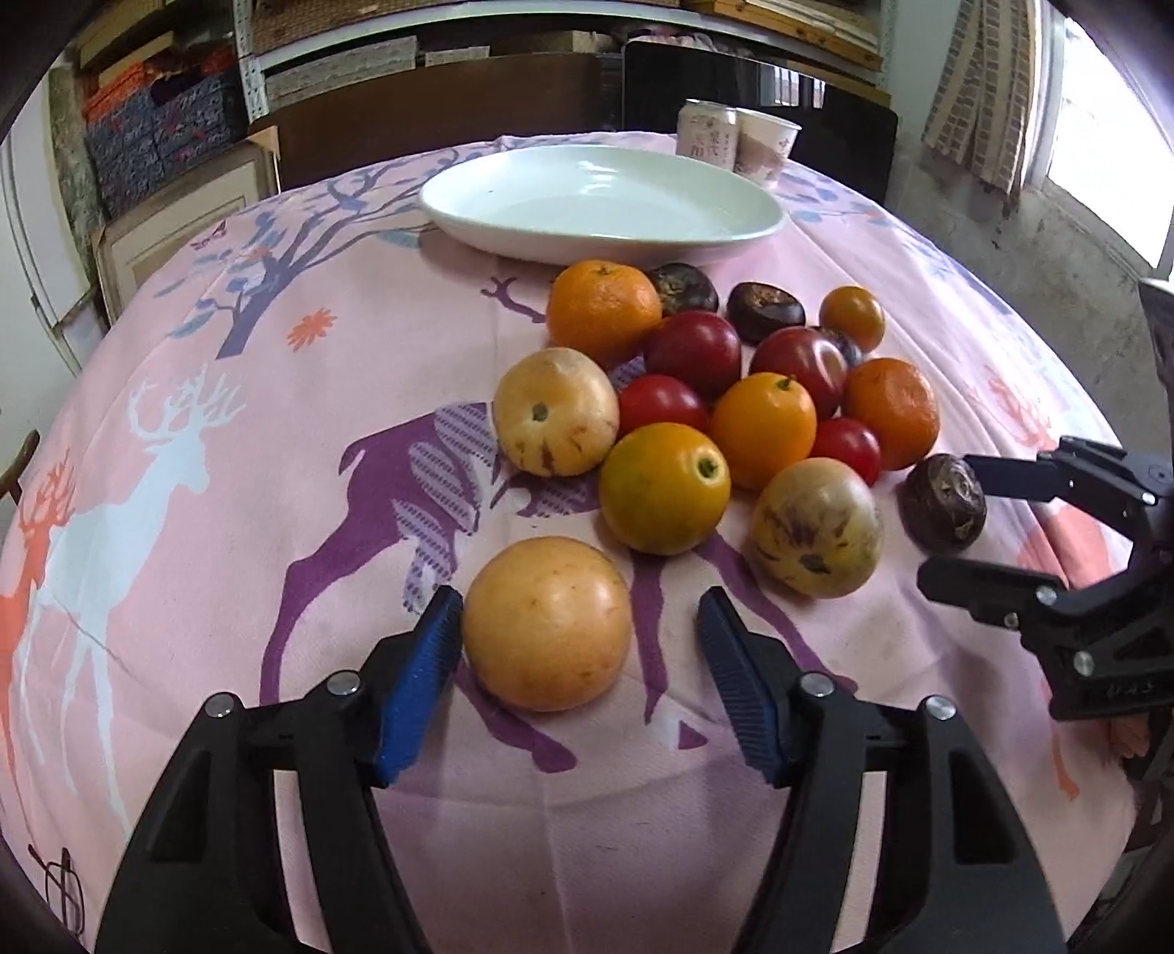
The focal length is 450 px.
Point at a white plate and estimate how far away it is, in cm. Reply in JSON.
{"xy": [540, 203], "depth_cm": 30.3}
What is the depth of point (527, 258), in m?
0.219
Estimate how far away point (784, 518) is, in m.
0.112
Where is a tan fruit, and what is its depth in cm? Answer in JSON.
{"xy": [548, 607], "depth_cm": 9.6}
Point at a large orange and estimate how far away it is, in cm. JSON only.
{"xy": [605, 306], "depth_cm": 15.8}
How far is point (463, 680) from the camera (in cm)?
11.1
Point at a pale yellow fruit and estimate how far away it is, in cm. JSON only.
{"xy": [817, 534], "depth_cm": 10.6}
